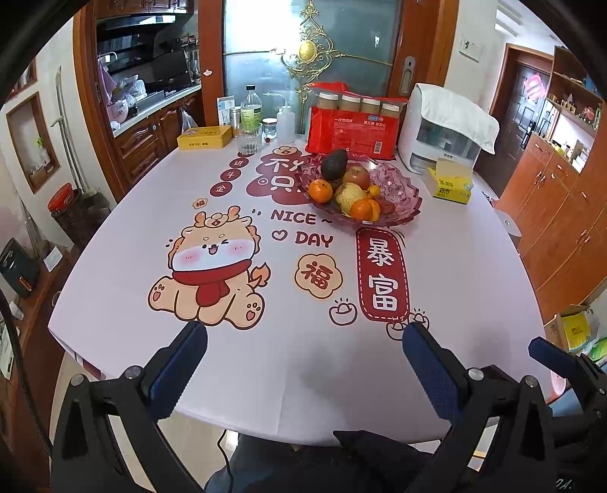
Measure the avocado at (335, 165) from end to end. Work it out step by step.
True span ~ 5.7 cm
Opposite edges: (320, 165), (346, 165)
Span in the image = 346 - 320 = 26 px
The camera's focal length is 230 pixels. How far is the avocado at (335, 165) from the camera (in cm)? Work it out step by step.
Distance = focal length * true span / span in the image = 230 * 5.7 / 26 = 50.4 cm
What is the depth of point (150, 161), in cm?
134.8
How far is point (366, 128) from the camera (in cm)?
59.9
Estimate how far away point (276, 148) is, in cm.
68.8
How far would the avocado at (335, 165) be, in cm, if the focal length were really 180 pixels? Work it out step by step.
Distance = focal length * true span / span in the image = 180 * 5.7 / 26 = 39.5 cm
